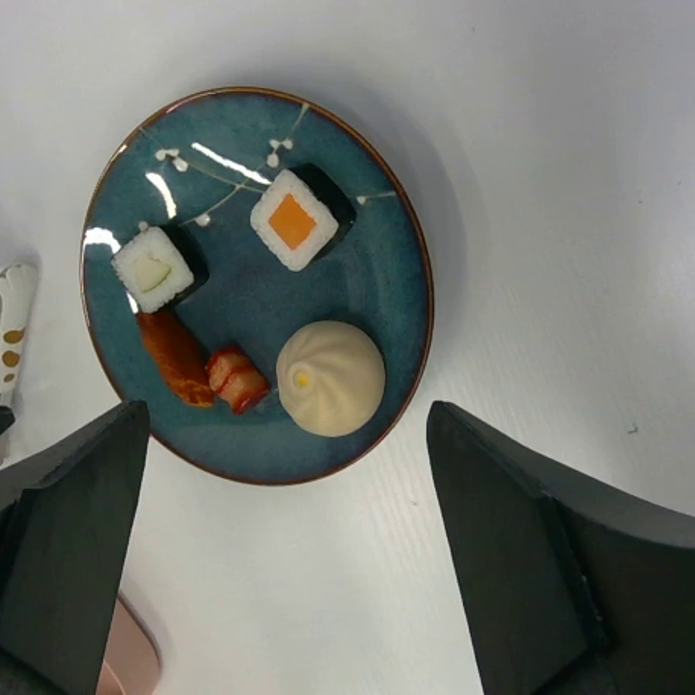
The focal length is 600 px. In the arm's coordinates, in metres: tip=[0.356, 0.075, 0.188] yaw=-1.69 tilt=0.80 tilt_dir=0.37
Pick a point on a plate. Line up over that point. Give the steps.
Plate: pixel (393, 286)
Where the gripper would land: (428, 323)
Error right in the image ≈ -0.019 m
Error up in the image ≈ 0.016 m
Image right, in the arm's axes = (cos(yaw), sin(yaw)) = (cos(-1.69), sin(-1.69)) = (-0.119, -0.993)
Image up, in the arm's axes = (-sin(yaw), cos(yaw)) = (0.993, -0.119)
Move = error right * image right + error up * image up = -0.019 * (-0.119, -0.993) + 0.016 * (0.993, -0.119) = (0.018, 0.017) m
Goal = tip + move = (0.356, 0.075) + (0.018, 0.017) = (0.374, 0.092) m
Distance to move = sqrt(0.018^2 + 0.017^2) = 0.025 m
Lined up before moving (within 0.02 m)? 0.025 >= 0.02, so no
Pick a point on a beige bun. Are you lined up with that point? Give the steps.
Beige bun: pixel (331, 378)
Where the gripper would land: (428, 323)
Error right in the image ≈ -0.041 m
Error up in the image ≈ -0.026 m
Image right, in the arm's axes = (cos(yaw), sin(yaw)) = (cos(-1.69), sin(-1.69)) = (-0.119, -0.993)
Image up, in the arm's axes = (-sin(yaw), cos(yaw)) = (0.993, -0.119)
Move = error right * image right + error up * image up = -0.041 * (-0.119, -0.993) + (-0.026) * (0.993, -0.119) = (-0.021, 0.044) m
Goal = tip + move = (0.356, 0.075) + (-0.021, 0.044) = (0.335, 0.119) m
Distance to move = sqrt((-0.021)^2 + 0.044^2) = 0.049 m
Lined up (within 0.02 m)? 0.049 >= 0.02, so no
